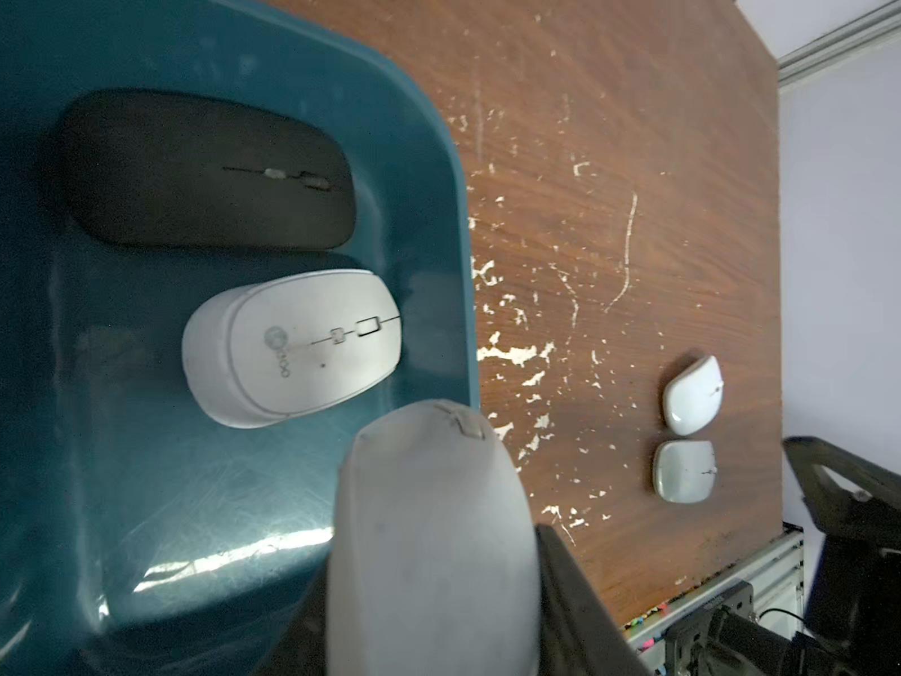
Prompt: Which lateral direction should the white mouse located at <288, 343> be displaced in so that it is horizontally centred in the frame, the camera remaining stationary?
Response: Right

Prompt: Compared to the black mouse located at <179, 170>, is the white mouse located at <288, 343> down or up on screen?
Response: Down

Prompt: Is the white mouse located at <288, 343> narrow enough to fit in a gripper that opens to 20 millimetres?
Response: No

